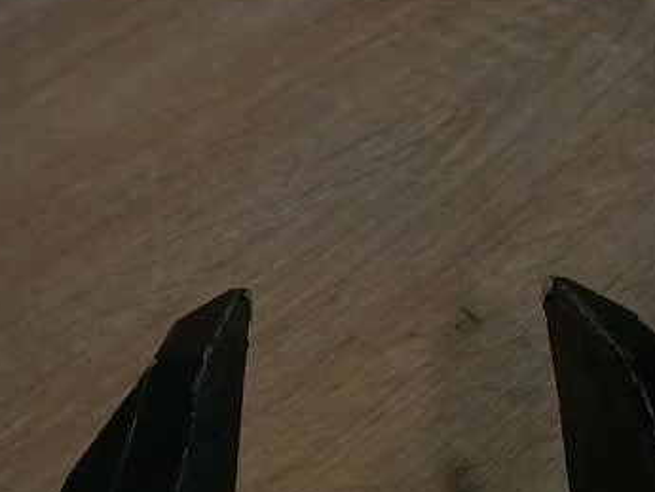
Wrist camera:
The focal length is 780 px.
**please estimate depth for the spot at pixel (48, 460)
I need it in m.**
about 0.178 meters

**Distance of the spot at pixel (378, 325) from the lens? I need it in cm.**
about 18.6 centimeters

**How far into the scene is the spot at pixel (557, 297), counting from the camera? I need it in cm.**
about 10.3 centimeters

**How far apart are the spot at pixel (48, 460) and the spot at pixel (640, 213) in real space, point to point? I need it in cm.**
about 15.4 centimeters

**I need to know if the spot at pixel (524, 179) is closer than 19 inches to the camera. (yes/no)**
yes

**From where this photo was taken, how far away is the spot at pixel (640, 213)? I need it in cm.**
about 19.4 centimeters

